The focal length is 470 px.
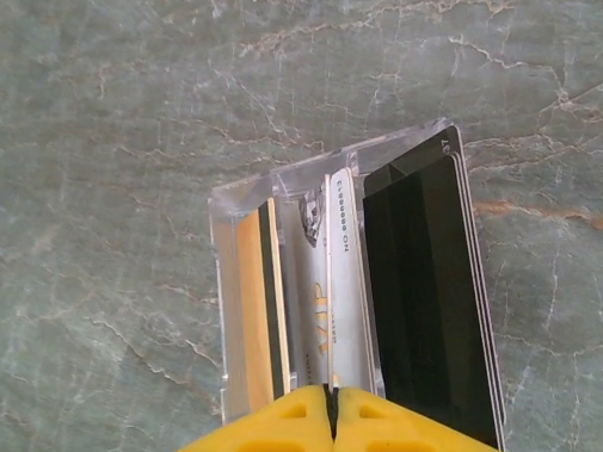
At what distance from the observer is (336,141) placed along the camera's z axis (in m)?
0.224

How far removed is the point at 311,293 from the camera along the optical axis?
177 millimetres

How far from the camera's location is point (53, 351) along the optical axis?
27.8cm

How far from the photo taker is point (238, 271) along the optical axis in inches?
9.14

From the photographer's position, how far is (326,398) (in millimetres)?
83

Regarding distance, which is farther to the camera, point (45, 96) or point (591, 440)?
point (45, 96)

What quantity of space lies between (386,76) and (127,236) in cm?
16.4

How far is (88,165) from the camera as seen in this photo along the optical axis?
0.943ft

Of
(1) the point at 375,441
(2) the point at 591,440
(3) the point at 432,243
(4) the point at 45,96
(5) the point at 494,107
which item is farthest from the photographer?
(4) the point at 45,96

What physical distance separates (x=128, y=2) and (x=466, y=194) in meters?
0.256

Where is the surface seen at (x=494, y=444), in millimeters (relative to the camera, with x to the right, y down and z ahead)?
(53, 60, 122)

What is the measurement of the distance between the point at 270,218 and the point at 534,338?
0.115 m

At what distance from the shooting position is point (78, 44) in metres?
0.307

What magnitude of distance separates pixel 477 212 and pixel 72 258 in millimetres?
228

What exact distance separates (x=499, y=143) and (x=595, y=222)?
0.049 meters

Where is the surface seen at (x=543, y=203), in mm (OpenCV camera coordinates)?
(99, -9, 182)

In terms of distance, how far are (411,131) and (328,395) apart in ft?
0.494

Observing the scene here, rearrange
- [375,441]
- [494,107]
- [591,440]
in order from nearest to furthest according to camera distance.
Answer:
[375,441]
[591,440]
[494,107]

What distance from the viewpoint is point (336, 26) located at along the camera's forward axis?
0.233 metres

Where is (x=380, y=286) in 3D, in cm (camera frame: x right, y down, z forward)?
(2.7, 2.1, 15.8)

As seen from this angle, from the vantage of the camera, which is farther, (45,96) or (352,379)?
(45,96)

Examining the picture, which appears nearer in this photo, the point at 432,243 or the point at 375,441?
the point at 375,441

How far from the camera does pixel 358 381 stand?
0.502ft
